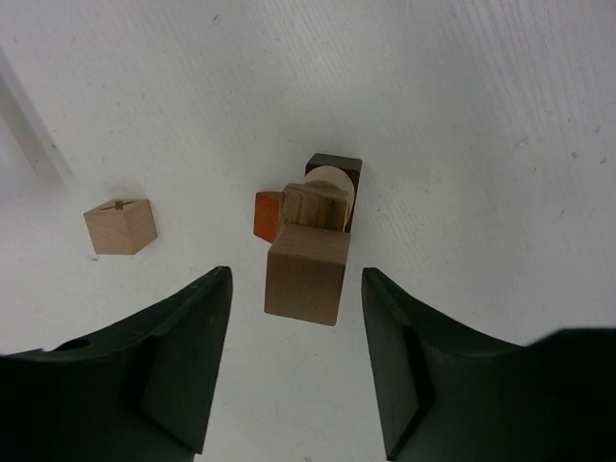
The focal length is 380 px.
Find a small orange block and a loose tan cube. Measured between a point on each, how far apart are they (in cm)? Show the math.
Small orange block: pixel (267, 214), depth ≈ 23.8 cm
Loose tan cube: pixel (118, 226), depth ≈ 24.2 cm
Offset in the image plane ≈ 9.7 cm
Depth offset = 24.2 - 23.8 = 0.4 cm
Straight-line distance = √(offset in the image plane² + depth offset²) = √(9.7² + 0.4²) = 9.7 cm
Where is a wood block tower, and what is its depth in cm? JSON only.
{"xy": [318, 207], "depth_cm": 16.7}
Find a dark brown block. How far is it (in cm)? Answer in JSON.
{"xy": [339, 161], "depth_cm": 22.0}
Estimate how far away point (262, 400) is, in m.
0.32
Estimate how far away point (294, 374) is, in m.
0.30
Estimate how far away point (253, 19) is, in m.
0.21
